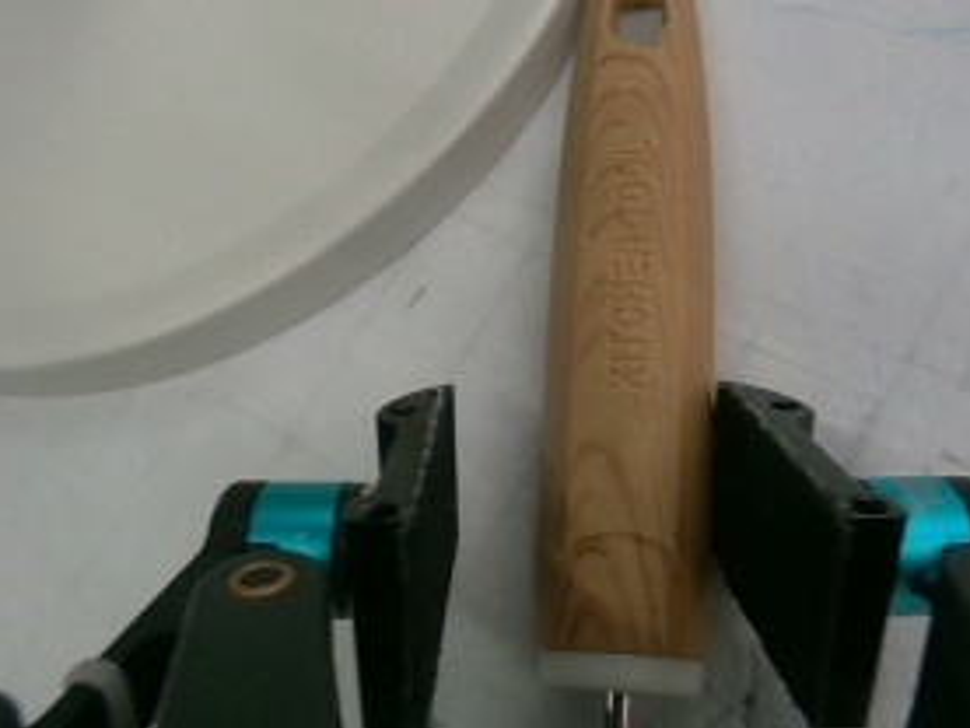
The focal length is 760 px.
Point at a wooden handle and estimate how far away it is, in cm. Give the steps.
Position in the image: (625, 491)
Edges: (551, 327), (709, 331)
Size in pixels = √((709 − 551)² + (331 − 327)²) = 158 px
Real size ≈ 2.2 cm
Distance = focal length × real size ÷ size in pixels = 760 × 2.2 ÷ 158 = 10.6 cm
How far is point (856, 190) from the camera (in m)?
0.118
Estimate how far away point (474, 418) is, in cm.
12.0
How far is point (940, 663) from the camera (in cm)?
6.5
